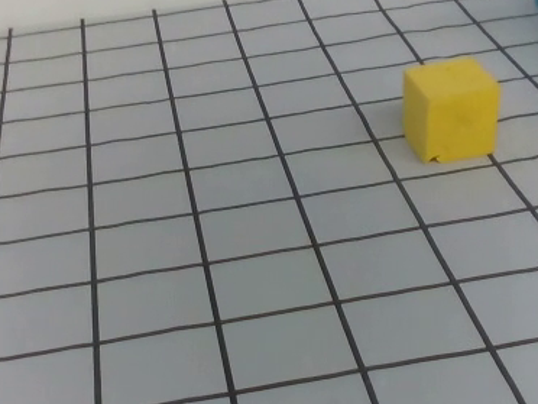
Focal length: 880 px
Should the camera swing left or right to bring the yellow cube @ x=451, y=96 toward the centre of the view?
right

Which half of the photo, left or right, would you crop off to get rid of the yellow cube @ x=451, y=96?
right

